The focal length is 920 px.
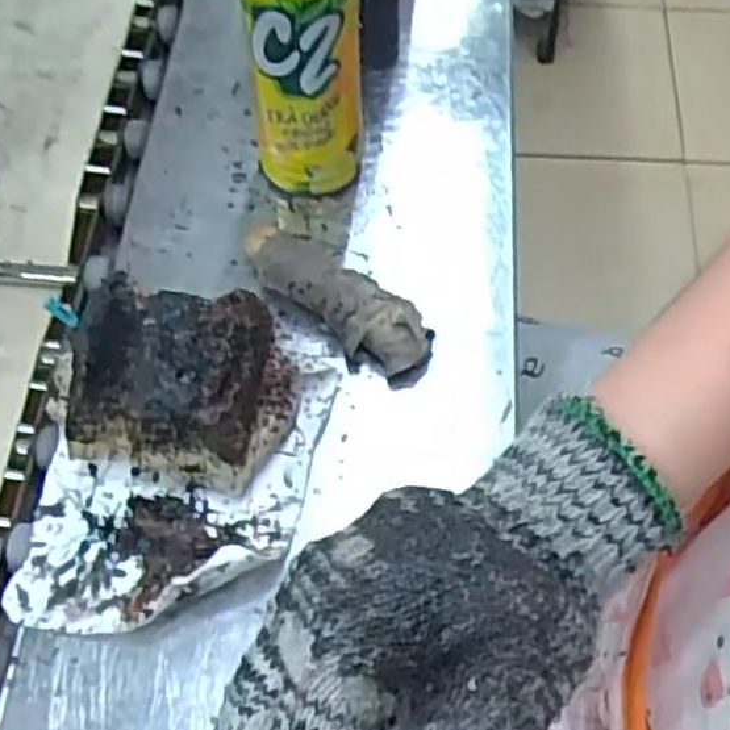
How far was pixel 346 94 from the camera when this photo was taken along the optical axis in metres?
0.500

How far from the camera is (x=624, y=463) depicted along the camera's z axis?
270mm

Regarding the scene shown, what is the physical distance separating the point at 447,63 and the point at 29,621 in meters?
0.425

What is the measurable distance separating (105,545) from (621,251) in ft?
4.470

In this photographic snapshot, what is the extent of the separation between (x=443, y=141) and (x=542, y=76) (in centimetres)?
113.0

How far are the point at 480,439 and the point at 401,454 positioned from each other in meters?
0.042

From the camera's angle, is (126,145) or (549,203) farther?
(549,203)

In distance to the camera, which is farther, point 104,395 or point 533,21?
point 533,21

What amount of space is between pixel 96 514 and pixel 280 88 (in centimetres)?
23.7

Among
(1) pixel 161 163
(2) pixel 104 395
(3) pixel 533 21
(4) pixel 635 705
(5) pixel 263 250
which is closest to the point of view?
(4) pixel 635 705

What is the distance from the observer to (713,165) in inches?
59.53

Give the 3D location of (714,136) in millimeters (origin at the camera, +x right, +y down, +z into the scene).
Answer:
(580, -379, 1519)

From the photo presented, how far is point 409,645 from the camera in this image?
236 millimetres

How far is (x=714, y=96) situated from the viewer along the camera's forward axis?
1558mm

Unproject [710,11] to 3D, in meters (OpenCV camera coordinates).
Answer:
(0.632, -0.647, 1.683)

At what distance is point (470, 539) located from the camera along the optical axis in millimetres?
249

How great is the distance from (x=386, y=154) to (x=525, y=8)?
114.3 cm

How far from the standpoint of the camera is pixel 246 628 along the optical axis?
426mm

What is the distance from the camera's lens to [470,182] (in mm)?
571

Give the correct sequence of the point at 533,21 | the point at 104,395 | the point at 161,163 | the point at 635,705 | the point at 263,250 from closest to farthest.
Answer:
the point at 635,705
the point at 104,395
the point at 263,250
the point at 161,163
the point at 533,21

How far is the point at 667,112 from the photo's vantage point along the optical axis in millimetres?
1681

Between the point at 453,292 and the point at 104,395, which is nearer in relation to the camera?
the point at 104,395

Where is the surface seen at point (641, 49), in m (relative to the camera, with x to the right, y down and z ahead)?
(0.505, -0.576, 1.685)
